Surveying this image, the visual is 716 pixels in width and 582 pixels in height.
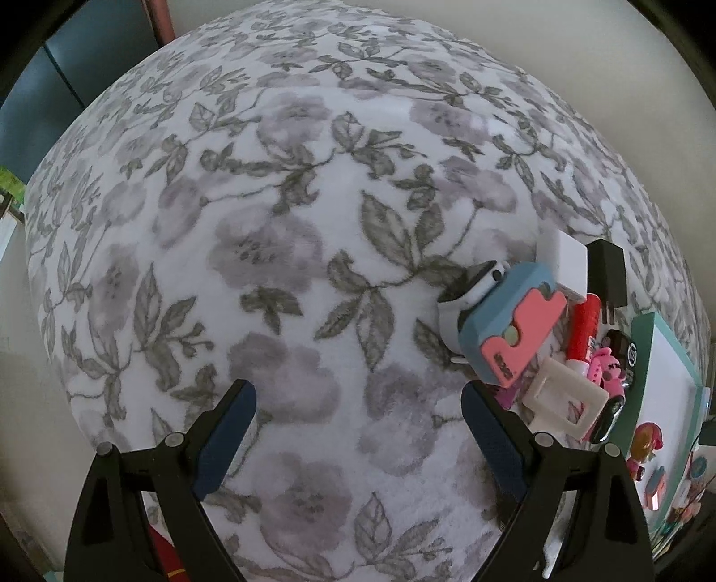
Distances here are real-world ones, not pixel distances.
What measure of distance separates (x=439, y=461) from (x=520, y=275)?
4.46 inches

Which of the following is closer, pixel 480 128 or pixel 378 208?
pixel 378 208

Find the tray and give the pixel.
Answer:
[645,381]

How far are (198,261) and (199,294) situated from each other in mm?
23

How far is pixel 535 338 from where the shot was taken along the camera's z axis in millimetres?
119

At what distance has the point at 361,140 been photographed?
0.583 feet

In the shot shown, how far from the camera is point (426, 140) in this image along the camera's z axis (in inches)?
7.20

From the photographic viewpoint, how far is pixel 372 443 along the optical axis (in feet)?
0.451

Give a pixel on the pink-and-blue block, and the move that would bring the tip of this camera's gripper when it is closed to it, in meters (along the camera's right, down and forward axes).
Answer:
(514, 324), offset (0.077, -0.027, -0.012)

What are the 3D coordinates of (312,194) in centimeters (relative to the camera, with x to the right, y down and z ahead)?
(-2.9, -7.3, 16.6)

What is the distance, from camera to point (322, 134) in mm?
177

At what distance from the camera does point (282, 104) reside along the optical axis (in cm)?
18.2

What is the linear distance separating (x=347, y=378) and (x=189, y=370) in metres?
0.094

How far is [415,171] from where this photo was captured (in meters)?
0.175

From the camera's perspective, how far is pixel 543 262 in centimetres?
15.3

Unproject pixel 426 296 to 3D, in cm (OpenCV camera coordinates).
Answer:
(4.1, -0.7, 15.7)

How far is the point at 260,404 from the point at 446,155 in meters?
0.215

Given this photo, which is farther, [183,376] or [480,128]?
[480,128]

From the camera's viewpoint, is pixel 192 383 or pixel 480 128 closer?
pixel 192 383
